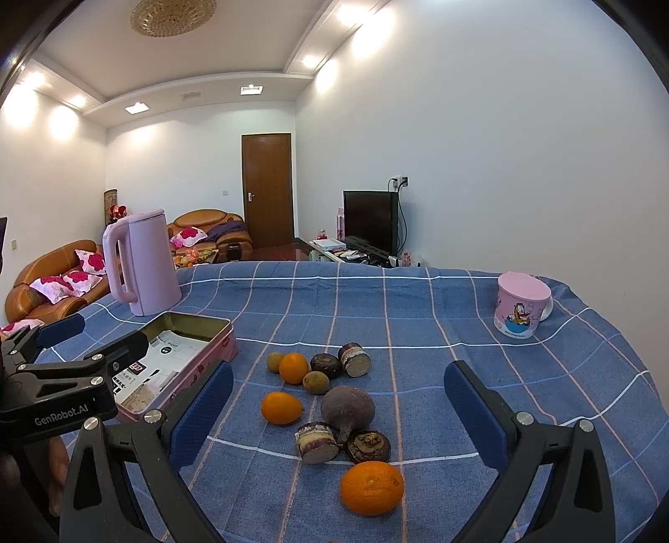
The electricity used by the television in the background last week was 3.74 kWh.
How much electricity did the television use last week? The television used 3.74 kWh last week.
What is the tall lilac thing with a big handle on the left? A pitcher or kettle
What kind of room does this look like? A living room
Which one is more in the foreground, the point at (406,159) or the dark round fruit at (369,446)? dark round fruit at (369,446)
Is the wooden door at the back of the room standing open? No, the door is closed.
